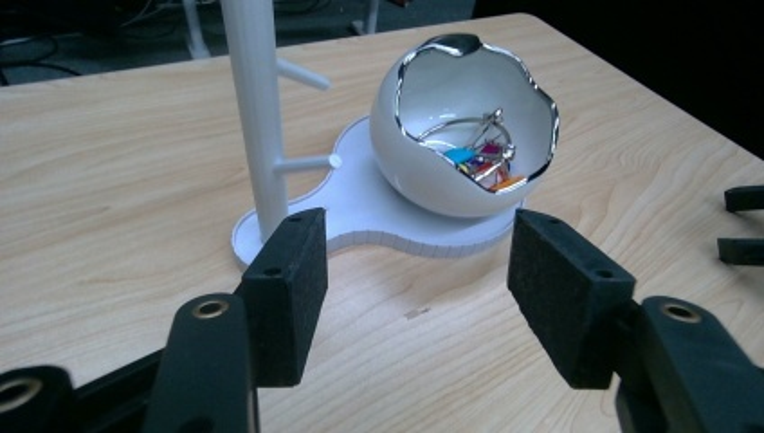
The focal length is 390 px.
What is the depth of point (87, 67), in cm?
140.6
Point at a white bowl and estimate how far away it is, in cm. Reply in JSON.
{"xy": [456, 78], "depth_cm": 31.5}
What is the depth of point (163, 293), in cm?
24.6
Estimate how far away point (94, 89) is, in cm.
35.9
